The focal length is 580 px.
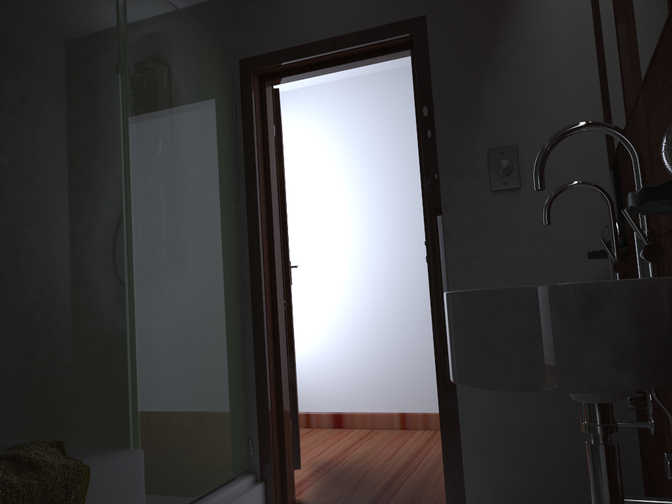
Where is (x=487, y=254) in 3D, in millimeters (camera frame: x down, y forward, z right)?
(11, 2207, 576)

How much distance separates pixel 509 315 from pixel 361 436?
119 inches

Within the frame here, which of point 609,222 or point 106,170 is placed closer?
point 609,222

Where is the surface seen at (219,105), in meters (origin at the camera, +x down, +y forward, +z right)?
(-0.64, 2.54, -0.51)

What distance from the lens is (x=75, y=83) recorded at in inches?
79.3

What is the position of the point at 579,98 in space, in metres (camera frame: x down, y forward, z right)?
(-0.56, 2.12, 0.89)

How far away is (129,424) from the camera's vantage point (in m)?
1.85

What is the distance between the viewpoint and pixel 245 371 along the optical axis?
254 centimetres

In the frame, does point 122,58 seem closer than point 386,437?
Yes

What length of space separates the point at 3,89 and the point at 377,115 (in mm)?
2488

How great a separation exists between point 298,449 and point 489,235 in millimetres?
1284

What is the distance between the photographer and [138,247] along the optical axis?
196 cm

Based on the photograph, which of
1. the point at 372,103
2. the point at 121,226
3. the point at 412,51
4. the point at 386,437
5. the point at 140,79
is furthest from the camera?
the point at 372,103

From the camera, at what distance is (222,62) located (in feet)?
8.51

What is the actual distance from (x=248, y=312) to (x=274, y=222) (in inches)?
16.5

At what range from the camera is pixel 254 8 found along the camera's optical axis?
2647mm

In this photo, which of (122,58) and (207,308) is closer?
(122,58)

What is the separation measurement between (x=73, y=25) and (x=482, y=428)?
2065 mm

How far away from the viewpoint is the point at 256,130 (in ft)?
8.62

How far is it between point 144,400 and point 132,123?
936 millimetres

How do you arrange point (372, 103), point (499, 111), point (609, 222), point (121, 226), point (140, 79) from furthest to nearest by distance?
point (372, 103), point (499, 111), point (140, 79), point (121, 226), point (609, 222)

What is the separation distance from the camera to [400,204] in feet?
13.1

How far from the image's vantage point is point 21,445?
1.67 meters
